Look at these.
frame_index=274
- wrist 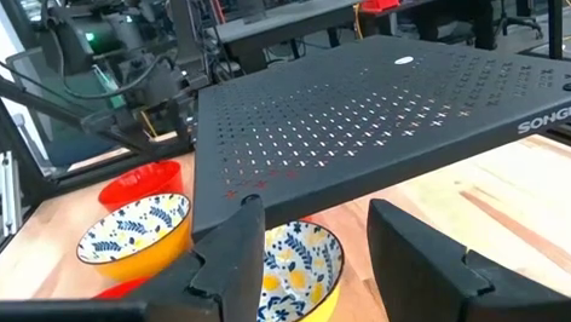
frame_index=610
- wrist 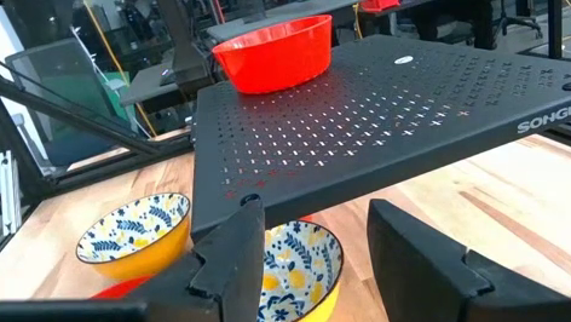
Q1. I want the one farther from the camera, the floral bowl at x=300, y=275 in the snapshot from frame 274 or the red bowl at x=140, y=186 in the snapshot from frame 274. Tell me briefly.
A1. The red bowl, I'd say.

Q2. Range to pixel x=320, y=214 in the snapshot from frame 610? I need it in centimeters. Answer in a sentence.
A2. The camera is 44.3 cm from pixel x=320, y=214 in the snapshot from frame 610.

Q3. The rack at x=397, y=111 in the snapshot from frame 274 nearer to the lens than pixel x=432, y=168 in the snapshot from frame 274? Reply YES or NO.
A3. NO.

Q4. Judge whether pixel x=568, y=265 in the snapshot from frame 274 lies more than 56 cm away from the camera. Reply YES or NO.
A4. NO.

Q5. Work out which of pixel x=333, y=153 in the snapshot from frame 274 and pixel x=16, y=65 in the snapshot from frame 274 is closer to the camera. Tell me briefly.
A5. Pixel x=333, y=153 in the snapshot from frame 274.

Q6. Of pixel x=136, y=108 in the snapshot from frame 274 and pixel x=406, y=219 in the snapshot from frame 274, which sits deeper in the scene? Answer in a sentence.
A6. Pixel x=136, y=108 in the snapshot from frame 274 sits farther back.

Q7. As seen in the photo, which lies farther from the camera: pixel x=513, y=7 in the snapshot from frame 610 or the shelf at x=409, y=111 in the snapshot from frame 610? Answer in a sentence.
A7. Pixel x=513, y=7 in the snapshot from frame 610 is more distant.

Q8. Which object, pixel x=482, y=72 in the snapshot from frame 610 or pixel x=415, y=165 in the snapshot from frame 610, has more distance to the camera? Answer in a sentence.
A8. Pixel x=482, y=72 in the snapshot from frame 610 is further away.

